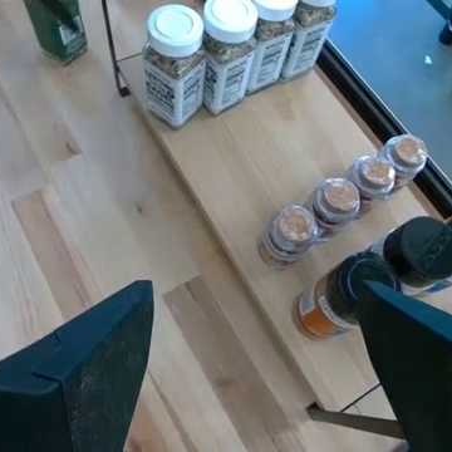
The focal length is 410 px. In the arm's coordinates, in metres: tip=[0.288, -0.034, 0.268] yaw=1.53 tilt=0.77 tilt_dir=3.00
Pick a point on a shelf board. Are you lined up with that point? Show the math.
Shelf board: pixel (255, 155)
Spot straight below the gripper: (201, 370)
Error right in the image ≈ 0.048 m
Error up in the image ≈ 0.203 m
Image right, in the arm's axes = (cos(yaw), sin(yaw)) = (cos(1.53), sin(1.53)) = (0.041, 0.999)
Image up, in the arm's axes = (-sin(yaw), cos(yaw)) = (-0.999, 0.041)
Move = error right × image right + error up × image up = 0.048 × (0.041, 0.999) + 0.203 × (-0.999, 0.041) = (-0.201, 0.056) m
Goal = tip + move = (0.288, -0.034) + (-0.201, 0.056) = (0.087, 0.022) m
Length of the move = √((-0.201)² + 0.056²) = 0.209 m
Lined up (within 0.02 m)? 0.209 ≥ 0.02, so no
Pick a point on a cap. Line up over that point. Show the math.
Cap: pixel (175, 20)
Spot straight below the gripper: (201, 370)
Error right in the image ≈ -0.035 m
Error up in the image ≈ 0.253 m
Image right, in the arm's axes = (cos(yaw), sin(yaw)) = (cos(1.53), sin(1.53)) = (0.041, 0.999)
Image up, in the arm's axes = (-sin(yaw), cos(yaw)) = (-0.999, 0.041)
Move = error right × image right + error up × image up = -0.035 × (0.041, 0.999) + 0.253 × (-0.999, 0.041) = (-0.254, -0.025) m
Goal = tip + move = (0.288, -0.034) + (-0.254, -0.025) = (0.034, -0.059) m
Length of the move = √((-0.254)² + (-0.025)²) = 0.255 m
Lined up before the move (within 0.02 m)? 0.255 ≥ 0.02, so no
